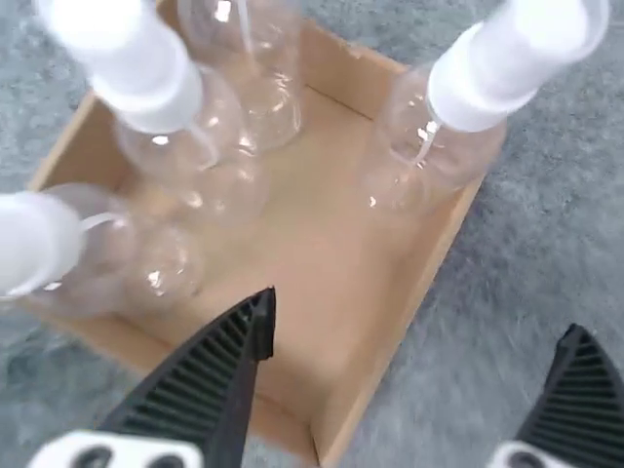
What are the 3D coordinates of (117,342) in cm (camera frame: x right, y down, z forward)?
(-8.3, 4.4, 17.8)

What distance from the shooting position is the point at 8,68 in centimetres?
23.8

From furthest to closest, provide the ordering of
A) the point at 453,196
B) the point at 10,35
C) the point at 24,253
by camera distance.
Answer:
the point at 10,35 > the point at 453,196 > the point at 24,253

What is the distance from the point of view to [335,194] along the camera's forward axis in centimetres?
23.0

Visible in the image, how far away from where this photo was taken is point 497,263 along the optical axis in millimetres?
228

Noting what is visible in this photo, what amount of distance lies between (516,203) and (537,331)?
67mm

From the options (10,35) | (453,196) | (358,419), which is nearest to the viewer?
(358,419)

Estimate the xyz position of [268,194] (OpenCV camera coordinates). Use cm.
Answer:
(-2.8, -2.1, 22.7)

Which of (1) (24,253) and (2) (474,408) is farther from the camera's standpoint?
(2) (474,408)

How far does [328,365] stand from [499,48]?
164 millimetres

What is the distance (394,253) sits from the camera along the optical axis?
226 mm

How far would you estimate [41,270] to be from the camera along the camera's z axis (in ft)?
0.339

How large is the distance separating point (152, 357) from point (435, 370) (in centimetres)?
13.2

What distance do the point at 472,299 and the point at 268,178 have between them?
121 mm

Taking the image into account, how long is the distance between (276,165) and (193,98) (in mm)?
108

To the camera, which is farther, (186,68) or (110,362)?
(110,362)

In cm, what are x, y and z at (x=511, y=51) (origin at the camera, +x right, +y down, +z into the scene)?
(3.9, -3.8, 9.1)

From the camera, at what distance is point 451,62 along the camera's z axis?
0.113 meters

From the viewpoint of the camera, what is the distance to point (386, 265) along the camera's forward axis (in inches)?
8.86

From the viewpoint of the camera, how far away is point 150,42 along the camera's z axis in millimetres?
97

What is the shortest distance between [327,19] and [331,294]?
0.154 meters

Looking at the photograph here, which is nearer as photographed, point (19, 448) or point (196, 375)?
point (196, 375)

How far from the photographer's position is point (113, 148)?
206mm
